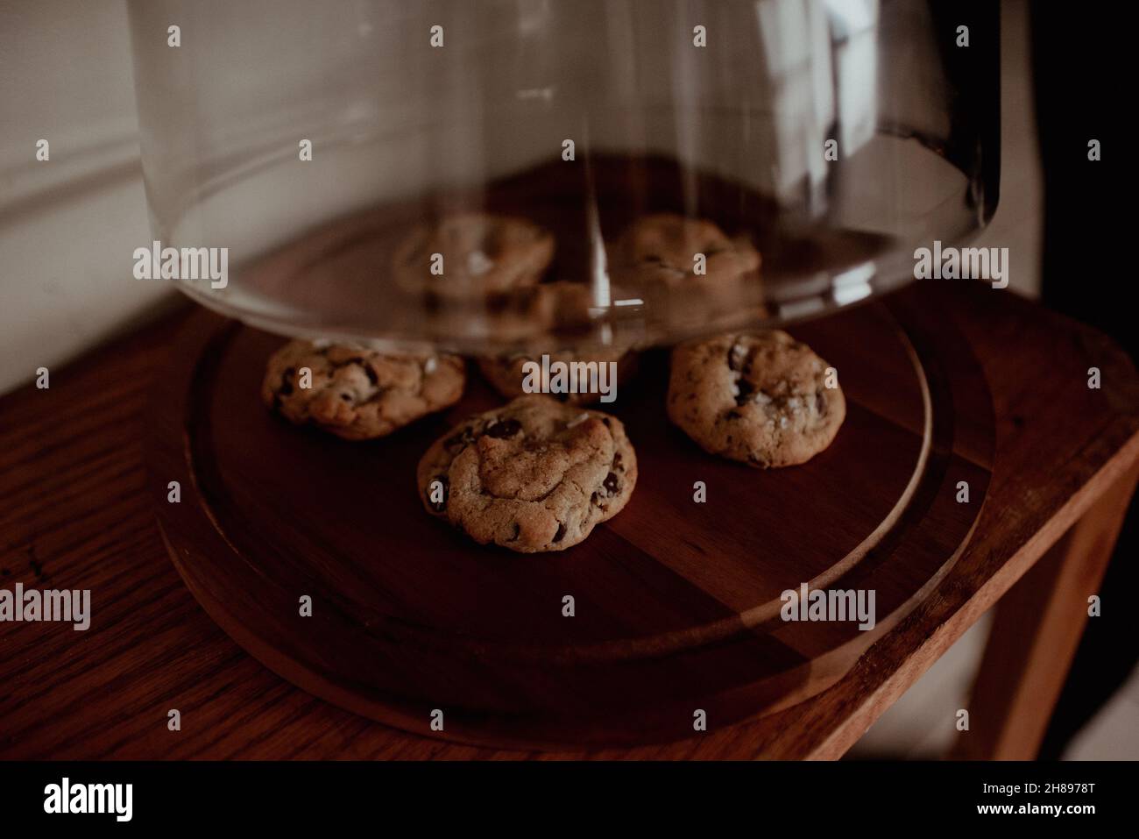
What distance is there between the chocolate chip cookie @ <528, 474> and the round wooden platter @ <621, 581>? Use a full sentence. Going straight from the chocolate chip cookie @ <528, 474> to the round wooden platter @ <621, 581> covers 5.3 centimeters.
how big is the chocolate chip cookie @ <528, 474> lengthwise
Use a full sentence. The overall length of the chocolate chip cookie @ <528, 474> works out to 8.1 centimeters.
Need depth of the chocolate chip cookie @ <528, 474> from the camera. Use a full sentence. Relative to the camera, the chocolate chip cookie @ <528, 474> sits at a depth of 49.9 centimeters.
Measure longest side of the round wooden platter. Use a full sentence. The estimate for the length of the round wooden platter is 29.0 centimeters.
